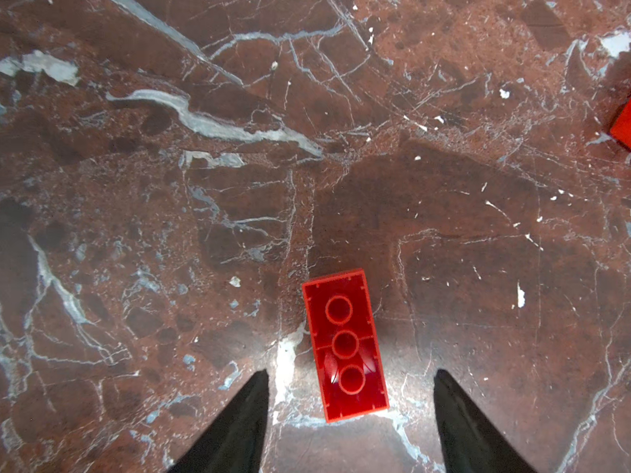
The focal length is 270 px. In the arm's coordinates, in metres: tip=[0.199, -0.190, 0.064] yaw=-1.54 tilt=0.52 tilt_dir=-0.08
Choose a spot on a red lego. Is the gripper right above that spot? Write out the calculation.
Red lego: at (336, 296)
Where the gripper would land: (345, 348)
Error right in the image ≈ -0.003 m
Error up in the image ≈ 0.024 m
Image right, in the arm's axes = (cos(yaw), sin(yaw)) = (cos(-1.54), sin(-1.54)) = (0.031, -1.000)
Image up, in the arm's axes = (-sin(yaw), cos(yaw)) = (1.000, 0.031)
Move = error right · image right + error up · image up = -0.003 · (0.031, -1.000) + 0.024 · (1.000, 0.031) = (0.024, 0.004) m
Target = tip + move = (0.199, -0.190) + (0.024, 0.004) = (0.223, -0.186) m
Distance to move = √(0.024² + 0.004²) = 0.024 m
Lined up (within 0.02 m)? 0.024 ≥ 0.02, so no
